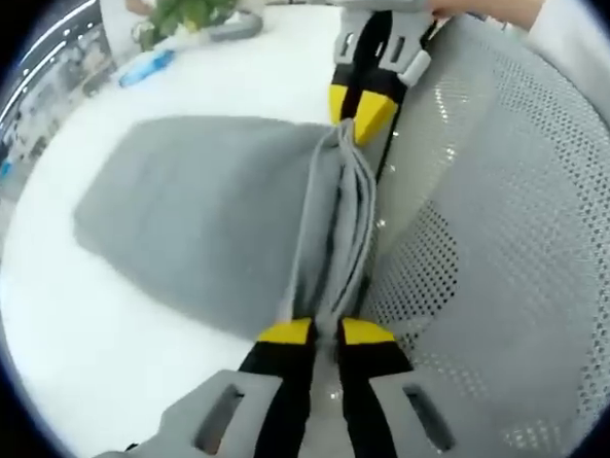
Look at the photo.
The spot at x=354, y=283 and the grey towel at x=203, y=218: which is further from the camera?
grey towel at x=203, y=218
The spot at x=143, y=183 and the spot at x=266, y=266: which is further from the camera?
spot at x=143, y=183
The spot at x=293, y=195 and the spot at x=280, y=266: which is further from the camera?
spot at x=293, y=195
